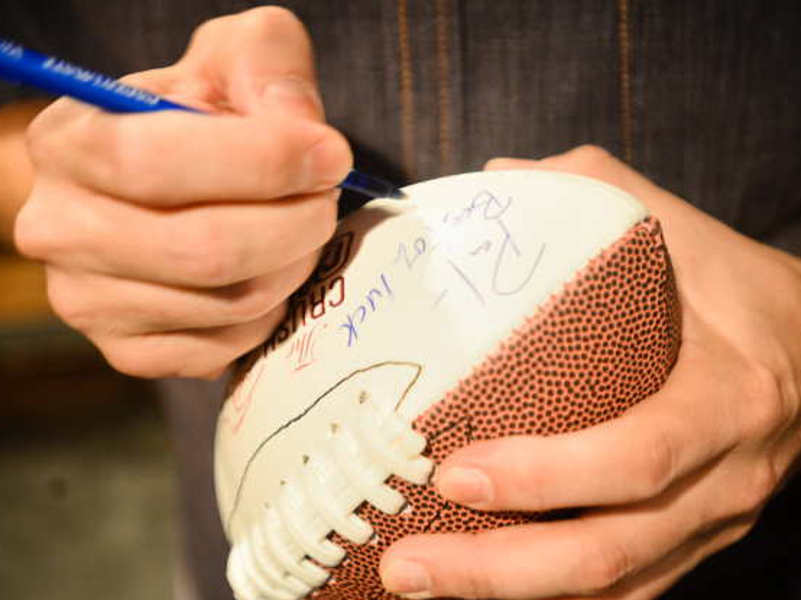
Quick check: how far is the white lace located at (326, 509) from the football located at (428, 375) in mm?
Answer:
50
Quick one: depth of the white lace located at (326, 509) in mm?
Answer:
256
